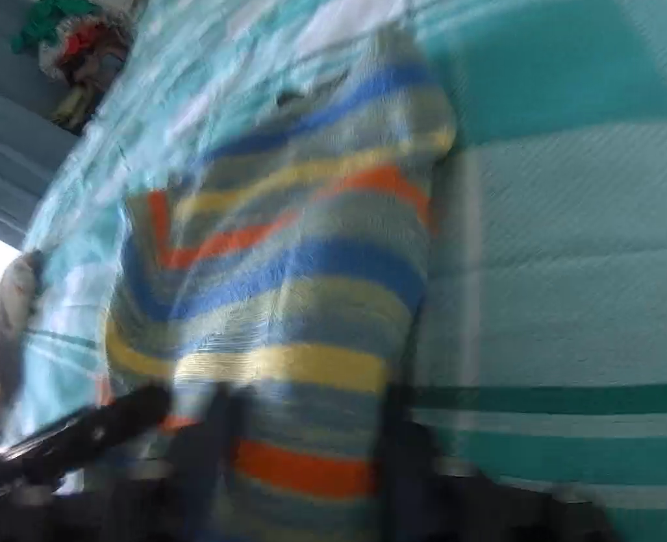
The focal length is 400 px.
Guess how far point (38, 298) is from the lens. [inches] It's about 18.7 in away.
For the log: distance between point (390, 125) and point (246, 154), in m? approx 0.072 m
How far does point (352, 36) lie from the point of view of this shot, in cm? Somewhere near 18.2 cm.
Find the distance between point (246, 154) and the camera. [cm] 16.5 cm, roughly.
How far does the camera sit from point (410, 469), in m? Estimated at 0.075 m.
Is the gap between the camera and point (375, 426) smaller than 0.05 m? No.
